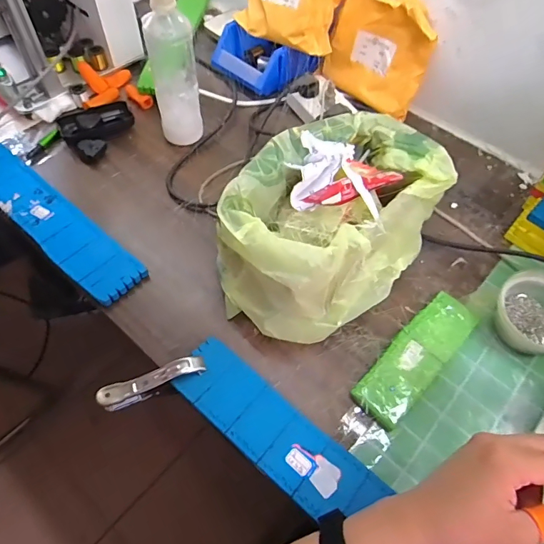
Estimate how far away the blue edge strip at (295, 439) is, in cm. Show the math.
Edge pixels: (192, 351), (369, 504)
Real size: about 22.9 cm
Size in pixels = sqrt((369 - 192)^2 + (504 - 351)^2) = 234 px
Focal length: about 430 px
Depth = focal length * real size / size in pixels = 430 * 22.9 / 234 = 42.1 cm
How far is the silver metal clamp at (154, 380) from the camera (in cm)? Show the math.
Edge pixels: (97, 403), (204, 363)
Real size: about 12.5 cm
Size in pixels = sqrt((204 - 97)^2 + (403 - 363)^2) = 114 px
Depth = focal length * real size / size in pixels = 430 * 12.5 / 114 = 47.1 cm
